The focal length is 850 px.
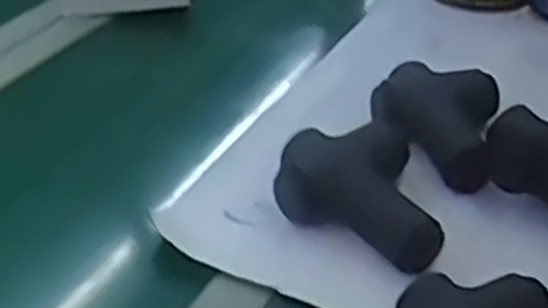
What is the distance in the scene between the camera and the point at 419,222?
0.591 metres

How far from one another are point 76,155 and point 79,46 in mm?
119

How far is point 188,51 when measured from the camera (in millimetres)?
964

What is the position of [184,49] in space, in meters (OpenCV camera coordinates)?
(-0.099, -0.116, 0.961)

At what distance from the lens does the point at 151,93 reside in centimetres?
95.0

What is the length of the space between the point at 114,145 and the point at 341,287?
0.425 metres

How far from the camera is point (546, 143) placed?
624 mm

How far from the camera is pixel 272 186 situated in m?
0.655

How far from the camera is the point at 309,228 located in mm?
626

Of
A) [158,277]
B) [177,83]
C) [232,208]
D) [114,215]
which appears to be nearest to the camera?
[158,277]

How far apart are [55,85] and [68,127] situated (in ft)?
0.157

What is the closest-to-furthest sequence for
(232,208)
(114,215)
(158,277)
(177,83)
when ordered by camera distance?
(158,277) → (232,208) → (114,215) → (177,83)

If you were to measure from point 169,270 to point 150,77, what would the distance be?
0.397m

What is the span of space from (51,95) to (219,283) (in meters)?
0.423

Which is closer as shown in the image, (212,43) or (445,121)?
(445,121)

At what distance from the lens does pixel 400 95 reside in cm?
71.9

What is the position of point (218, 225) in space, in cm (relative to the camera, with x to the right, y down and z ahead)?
(-4.1, 5.3, 64.1)

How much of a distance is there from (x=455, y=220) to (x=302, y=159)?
12.6 cm

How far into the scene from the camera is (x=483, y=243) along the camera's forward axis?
62.9 cm

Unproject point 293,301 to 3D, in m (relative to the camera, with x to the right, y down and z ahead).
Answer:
(0.013, 0.098, 0.566)

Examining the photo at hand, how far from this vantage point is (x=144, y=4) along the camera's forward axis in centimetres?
92.8

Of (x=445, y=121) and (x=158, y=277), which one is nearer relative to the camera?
(x=158, y=277)

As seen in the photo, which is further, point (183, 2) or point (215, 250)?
point (183, 2)
